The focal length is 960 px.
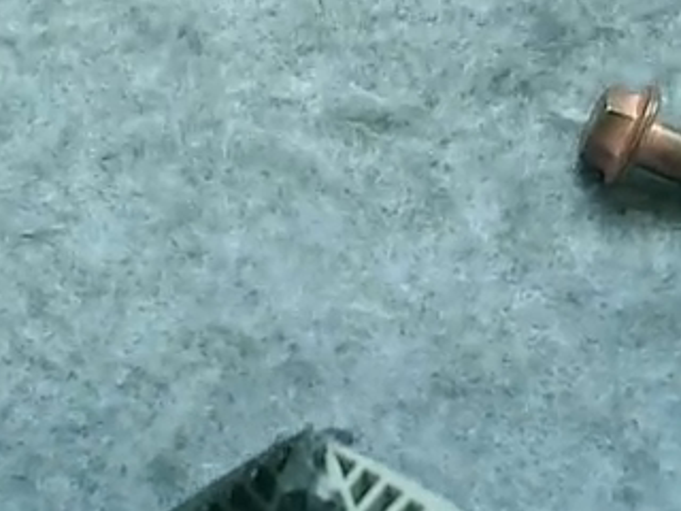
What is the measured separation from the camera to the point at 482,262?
0.618 ft

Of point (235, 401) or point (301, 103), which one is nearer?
point (235, 401)

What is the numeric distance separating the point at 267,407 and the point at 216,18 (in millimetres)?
86

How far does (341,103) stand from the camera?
201 mm

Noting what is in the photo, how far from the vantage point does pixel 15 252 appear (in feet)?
0.615

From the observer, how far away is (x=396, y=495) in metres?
0.115

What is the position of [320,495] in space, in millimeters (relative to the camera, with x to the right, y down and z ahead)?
(-2, 29, 114)

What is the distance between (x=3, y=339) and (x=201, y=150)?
5.3 cm

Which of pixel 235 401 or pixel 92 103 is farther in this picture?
pixel 92 103

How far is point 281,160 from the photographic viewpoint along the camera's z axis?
7.71 inches

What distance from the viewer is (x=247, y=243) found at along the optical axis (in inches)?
7.44

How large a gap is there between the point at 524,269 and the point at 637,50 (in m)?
0.057

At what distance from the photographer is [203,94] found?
20.1 centimetres

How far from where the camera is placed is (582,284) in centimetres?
18.7

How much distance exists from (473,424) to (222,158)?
0.073 m

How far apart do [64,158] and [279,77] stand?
0.047 meters

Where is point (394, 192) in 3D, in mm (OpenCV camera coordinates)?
(11, -13, 194)

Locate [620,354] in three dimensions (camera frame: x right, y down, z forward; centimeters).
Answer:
(5.3, 1.9, 18.2)

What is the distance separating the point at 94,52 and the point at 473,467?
11.5 cm

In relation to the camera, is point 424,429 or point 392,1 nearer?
point 424,429

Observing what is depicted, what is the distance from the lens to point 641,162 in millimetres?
188
